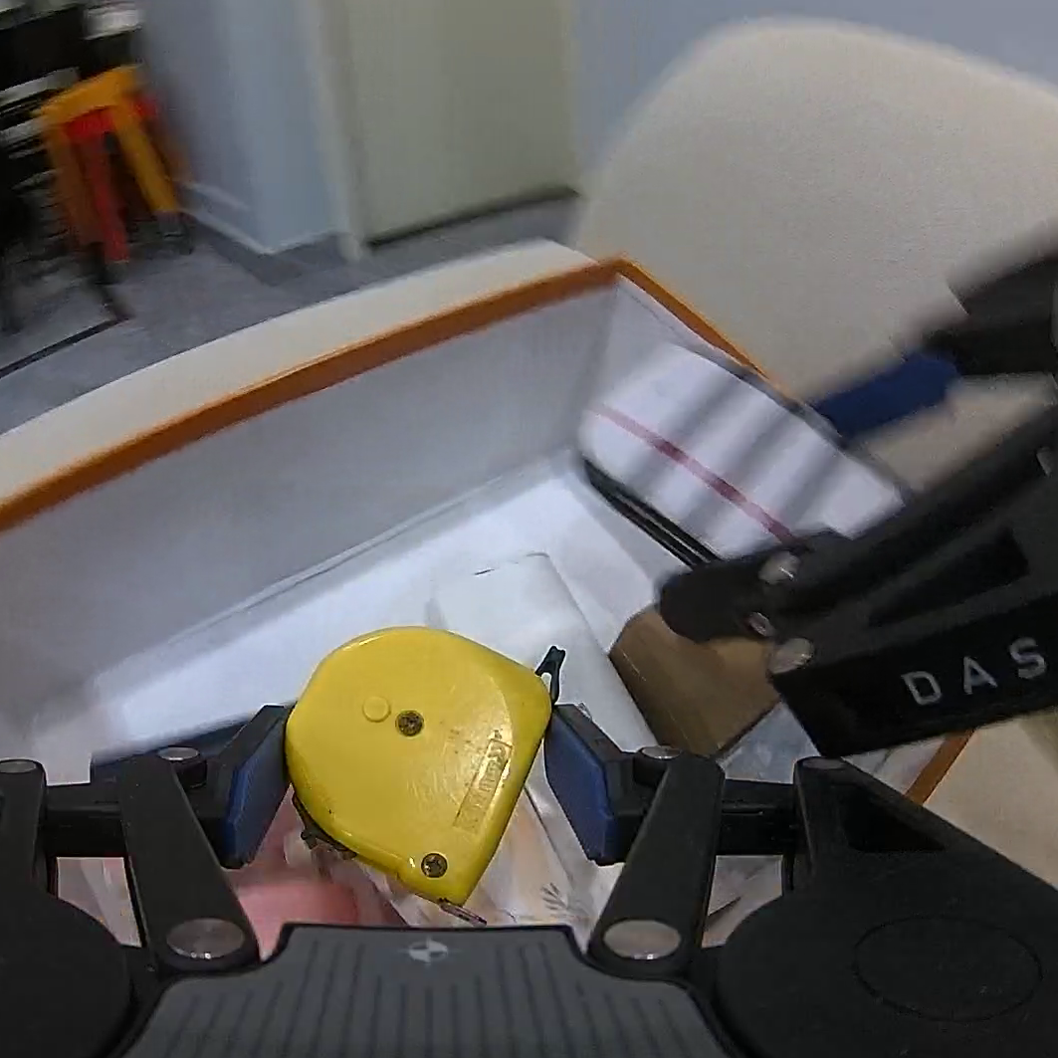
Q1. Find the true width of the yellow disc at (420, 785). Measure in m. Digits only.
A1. 0.042

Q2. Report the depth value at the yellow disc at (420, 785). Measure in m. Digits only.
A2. 0.121

